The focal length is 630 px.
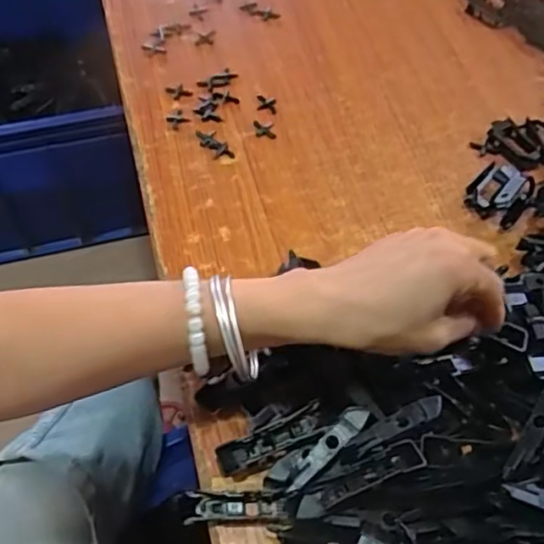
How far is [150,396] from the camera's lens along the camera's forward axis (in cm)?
59.6

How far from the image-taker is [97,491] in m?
0.516

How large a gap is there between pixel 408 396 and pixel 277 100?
30.0cm

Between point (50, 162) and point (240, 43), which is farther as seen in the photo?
point (50, 162)

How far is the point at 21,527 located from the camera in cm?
46.4

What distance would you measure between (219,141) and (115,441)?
0.274m

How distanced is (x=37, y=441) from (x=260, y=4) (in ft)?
1.510

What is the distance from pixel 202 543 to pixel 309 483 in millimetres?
465

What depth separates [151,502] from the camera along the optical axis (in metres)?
0.795

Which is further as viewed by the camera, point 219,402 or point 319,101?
point 319,101

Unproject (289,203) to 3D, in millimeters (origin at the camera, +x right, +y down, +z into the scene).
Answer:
(14, -53, 499)

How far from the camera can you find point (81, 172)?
3.315 ft

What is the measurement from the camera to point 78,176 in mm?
1014

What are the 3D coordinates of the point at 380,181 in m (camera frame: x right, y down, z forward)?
(0.088, -0.073, 0.515)

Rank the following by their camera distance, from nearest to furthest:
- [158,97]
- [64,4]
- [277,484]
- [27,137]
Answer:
[277,484] → [158,97] → [27,137] → [64,4]

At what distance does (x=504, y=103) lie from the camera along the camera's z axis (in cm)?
56.4

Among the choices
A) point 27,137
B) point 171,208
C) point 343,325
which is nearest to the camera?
point 343,325

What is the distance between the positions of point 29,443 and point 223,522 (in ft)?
0.771

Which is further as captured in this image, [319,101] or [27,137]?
[27,137]

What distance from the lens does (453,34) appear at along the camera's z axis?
0.616 meters

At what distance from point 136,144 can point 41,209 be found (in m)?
0.596

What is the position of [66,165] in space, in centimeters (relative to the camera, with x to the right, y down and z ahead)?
(-32.3, -16.6, 98.9)

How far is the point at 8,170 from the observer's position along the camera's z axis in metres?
0.971
